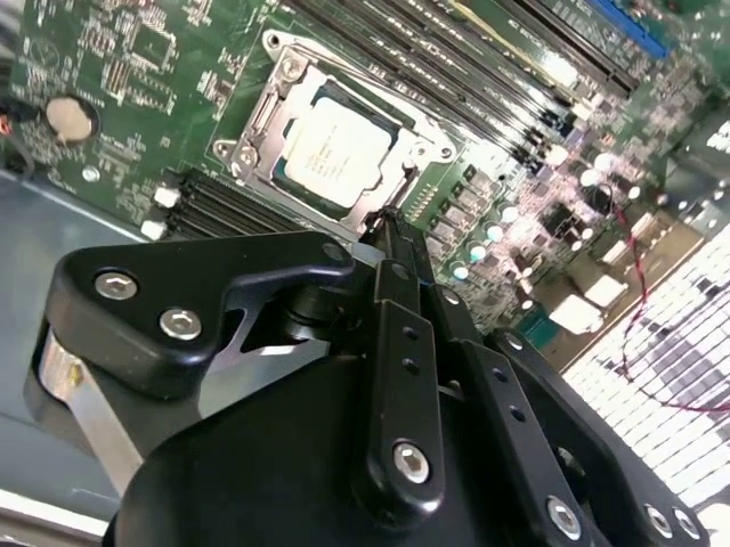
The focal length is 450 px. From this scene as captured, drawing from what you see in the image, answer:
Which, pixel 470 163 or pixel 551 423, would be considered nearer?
pixel 551 423

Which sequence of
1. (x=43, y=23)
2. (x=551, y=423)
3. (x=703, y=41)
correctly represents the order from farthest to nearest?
(x=43, y=23) > (x=703, y=41) > (x=551, y=423)

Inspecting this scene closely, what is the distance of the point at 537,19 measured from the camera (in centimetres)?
19.2

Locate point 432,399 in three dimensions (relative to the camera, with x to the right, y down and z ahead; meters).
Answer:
(0.012, 0.023, 0.080)

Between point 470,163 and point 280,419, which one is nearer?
point 280,419

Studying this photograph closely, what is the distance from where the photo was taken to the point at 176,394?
0.074 metres

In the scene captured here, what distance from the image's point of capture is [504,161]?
0.740 feet

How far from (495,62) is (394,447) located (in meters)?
0.187

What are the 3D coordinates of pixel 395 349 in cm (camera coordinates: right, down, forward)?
(0.6, 1.5, 8.8)

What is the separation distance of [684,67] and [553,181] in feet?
0.241

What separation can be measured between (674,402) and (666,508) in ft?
0.991

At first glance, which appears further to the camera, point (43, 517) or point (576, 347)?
point (576, 347)

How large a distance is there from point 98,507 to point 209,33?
185mm

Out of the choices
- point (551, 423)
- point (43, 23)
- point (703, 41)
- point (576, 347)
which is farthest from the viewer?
point (576, 347)

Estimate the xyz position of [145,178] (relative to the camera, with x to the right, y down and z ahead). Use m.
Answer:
(-0.112, -0.047, 0.230)

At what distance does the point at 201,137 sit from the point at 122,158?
1.69 inches

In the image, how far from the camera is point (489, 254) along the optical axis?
252mm

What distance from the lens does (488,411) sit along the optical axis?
0.084m

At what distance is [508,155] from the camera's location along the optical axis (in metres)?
0.224

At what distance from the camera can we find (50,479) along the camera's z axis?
0.126 metres

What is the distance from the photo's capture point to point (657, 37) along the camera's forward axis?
0.610ft

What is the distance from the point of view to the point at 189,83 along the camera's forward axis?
207 millimetres

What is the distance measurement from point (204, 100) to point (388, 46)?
8.9cm
